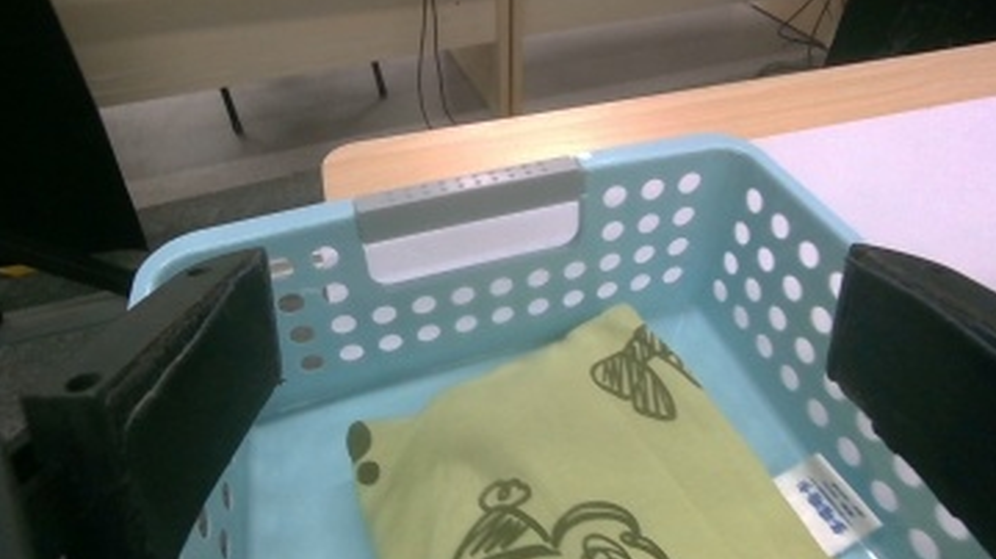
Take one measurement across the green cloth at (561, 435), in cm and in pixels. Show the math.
Actual span ≈ 12.6 cm
Edges: (349, 435), (737, 435)
Apparent span = 737 - 349 = 388 px
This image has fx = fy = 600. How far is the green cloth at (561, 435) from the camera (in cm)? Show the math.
Distance = focal length × actual span / apparent span = 600 × 12.6 / 388 = 19.5 cm
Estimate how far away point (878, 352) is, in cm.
8.2
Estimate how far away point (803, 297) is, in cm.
20.1
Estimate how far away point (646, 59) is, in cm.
190.0
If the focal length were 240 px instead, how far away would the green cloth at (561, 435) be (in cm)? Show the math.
Distance = focal length × actual span / apparent span = 240 × 12.6 / 388 = 7.8 cm
